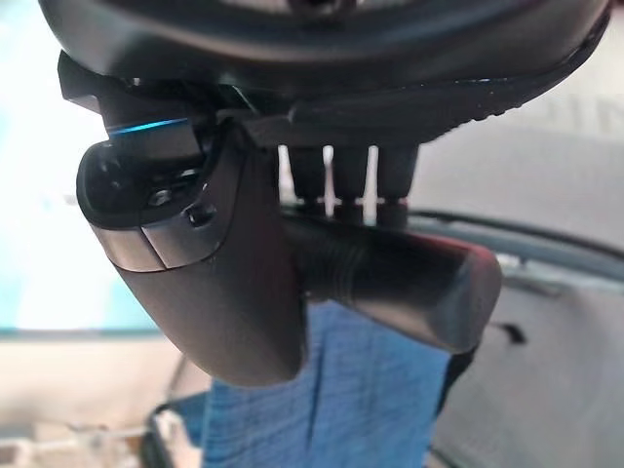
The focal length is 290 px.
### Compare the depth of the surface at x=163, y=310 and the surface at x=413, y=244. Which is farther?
surface at x=413, y=244

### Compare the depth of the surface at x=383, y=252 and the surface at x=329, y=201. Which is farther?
surface at x=329, y=201

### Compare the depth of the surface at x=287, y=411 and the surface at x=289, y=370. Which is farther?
surface at x=287, y=411

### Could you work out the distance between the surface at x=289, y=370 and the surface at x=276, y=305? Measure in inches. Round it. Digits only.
1

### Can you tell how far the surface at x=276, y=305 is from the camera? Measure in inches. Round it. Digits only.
3

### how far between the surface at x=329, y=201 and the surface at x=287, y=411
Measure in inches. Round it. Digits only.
5

